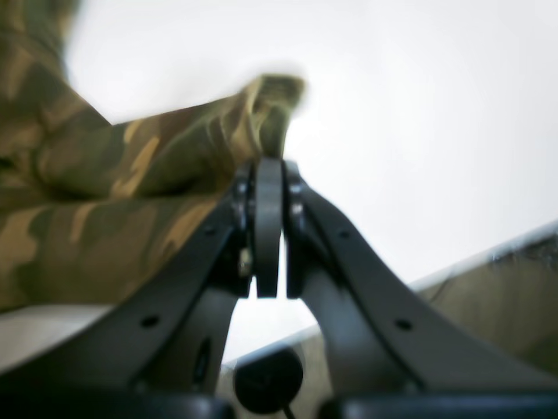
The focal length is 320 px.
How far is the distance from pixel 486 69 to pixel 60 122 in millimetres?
362

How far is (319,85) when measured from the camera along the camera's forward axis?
247 millimetres

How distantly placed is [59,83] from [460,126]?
1.033 feet

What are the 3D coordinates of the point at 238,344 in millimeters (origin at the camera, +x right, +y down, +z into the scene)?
(-28, 92, 217)

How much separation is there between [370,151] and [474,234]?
13.0cm

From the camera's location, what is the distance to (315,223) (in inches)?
3.44

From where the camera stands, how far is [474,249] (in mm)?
292

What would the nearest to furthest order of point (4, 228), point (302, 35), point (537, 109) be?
point (4, 228) < point (302, 35) < point (537, 109)

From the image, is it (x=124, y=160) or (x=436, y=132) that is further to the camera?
(x=436, y=132)

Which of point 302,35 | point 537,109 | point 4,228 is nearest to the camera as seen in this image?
point 4,228

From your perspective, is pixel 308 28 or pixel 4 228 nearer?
pixel 4 228

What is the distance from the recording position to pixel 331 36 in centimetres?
25.3

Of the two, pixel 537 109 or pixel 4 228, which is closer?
pixel 4 228

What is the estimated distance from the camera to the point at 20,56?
6.82 inches

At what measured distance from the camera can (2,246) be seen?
172 mm

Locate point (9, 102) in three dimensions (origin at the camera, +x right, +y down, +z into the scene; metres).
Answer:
(-0.155, -0.061, 0.179)

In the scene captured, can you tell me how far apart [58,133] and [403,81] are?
26.1 cm

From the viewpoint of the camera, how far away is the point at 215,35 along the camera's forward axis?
223 millimetres

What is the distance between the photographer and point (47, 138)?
0.19m

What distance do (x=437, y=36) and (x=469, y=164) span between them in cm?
11.9

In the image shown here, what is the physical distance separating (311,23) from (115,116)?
162 millimetres

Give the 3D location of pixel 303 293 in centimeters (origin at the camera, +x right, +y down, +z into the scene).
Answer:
(0.7, 2.6, 9.7)

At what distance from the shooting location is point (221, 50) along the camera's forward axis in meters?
0.22
